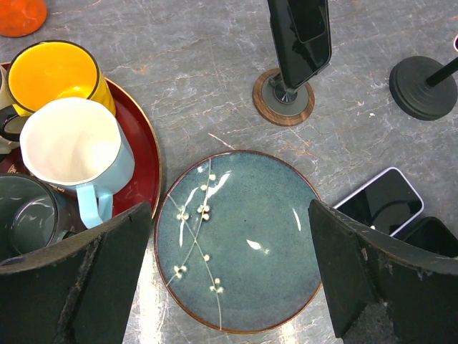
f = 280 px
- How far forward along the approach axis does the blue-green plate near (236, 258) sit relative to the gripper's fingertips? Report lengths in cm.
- 5.7 centimetres
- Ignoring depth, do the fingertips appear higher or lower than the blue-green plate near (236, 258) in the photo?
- Higher
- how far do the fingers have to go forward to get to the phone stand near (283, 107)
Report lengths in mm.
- 248 millimetres
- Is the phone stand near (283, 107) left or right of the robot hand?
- Right
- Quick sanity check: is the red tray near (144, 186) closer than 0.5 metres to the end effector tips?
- Yes
